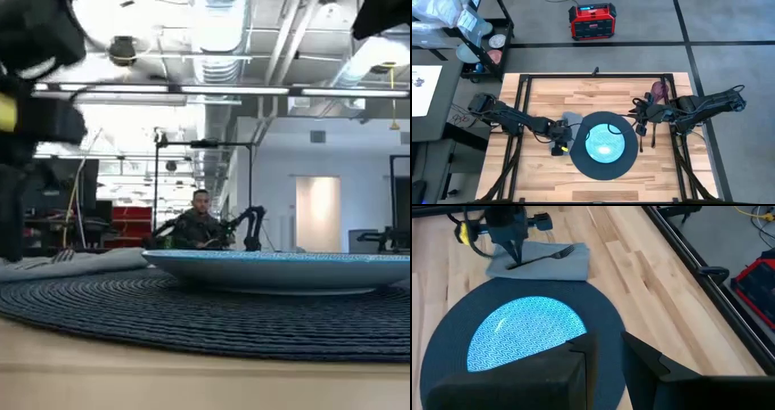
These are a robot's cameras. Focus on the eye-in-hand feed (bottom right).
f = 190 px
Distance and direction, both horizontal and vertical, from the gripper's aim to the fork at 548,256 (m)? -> Left: 0.123 metres and up: 0.014 metres.
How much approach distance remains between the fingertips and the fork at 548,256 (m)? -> 0.390 metres.
